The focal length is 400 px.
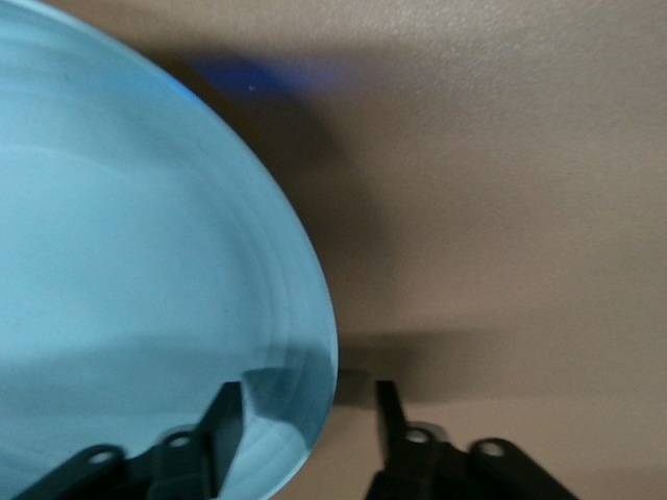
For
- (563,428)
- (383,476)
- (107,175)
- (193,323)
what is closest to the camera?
(383,476)

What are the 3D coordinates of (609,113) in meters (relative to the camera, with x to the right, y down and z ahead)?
(0.079, -0.040, 0.115)

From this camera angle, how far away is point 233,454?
0.146 m

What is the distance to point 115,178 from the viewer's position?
123mm

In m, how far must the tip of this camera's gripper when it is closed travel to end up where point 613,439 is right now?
0.129

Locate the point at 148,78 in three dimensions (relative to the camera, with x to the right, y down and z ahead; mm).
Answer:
(-45, -42, 97)

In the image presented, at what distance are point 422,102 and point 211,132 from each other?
6.0cm

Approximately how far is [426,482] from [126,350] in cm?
11.7

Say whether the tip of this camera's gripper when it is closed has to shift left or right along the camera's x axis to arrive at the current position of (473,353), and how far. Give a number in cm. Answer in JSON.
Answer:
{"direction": "right", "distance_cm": 6.3}

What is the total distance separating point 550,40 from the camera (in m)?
0.108

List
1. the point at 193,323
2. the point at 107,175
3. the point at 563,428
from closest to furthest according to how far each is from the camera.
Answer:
1. the point at 107,175
2. the point at 193,323
3. the point at 563,428

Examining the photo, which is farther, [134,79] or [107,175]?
[107,175]

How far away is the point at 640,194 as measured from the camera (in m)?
0.125

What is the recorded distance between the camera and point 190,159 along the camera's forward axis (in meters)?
0.117

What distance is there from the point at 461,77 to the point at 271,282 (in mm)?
84

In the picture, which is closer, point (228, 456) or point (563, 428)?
point (228, 456)

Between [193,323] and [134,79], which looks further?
[193,323]

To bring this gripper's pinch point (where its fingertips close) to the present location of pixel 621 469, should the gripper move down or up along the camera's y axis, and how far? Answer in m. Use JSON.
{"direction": "down", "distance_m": 0.036}

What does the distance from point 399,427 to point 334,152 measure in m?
0.086

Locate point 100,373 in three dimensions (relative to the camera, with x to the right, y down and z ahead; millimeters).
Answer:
(-92, 48, 156)

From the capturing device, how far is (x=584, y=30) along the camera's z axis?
4.20 inches

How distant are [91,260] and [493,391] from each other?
156mm

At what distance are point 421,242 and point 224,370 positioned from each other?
0.087 meters

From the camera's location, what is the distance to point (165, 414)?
161 mm

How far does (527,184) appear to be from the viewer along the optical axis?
0.408 ft

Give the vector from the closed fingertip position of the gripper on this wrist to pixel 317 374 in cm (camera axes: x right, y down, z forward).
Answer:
(0.5, -1.9, -3.1)

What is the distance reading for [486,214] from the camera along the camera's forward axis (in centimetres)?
12.9
